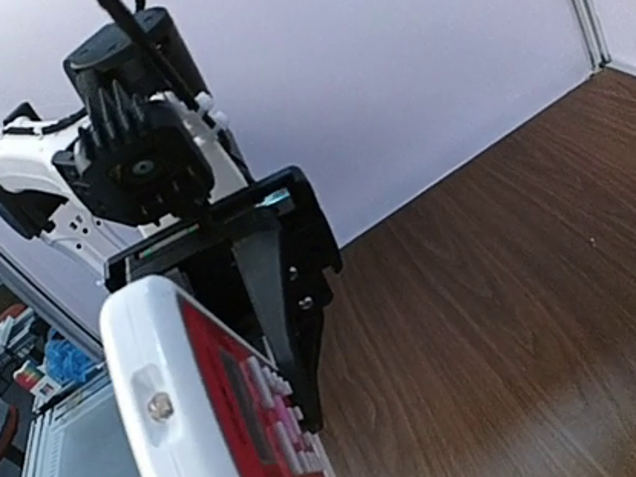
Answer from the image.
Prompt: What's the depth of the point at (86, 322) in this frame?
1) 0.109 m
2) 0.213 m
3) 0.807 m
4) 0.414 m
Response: 3

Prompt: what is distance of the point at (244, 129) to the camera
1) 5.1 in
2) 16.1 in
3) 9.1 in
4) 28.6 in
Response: 4

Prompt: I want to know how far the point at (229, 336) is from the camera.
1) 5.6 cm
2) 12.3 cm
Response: 2

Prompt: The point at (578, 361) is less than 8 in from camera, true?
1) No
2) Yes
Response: 1

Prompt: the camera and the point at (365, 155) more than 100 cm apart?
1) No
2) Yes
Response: 1

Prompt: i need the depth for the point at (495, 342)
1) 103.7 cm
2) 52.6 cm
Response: 2

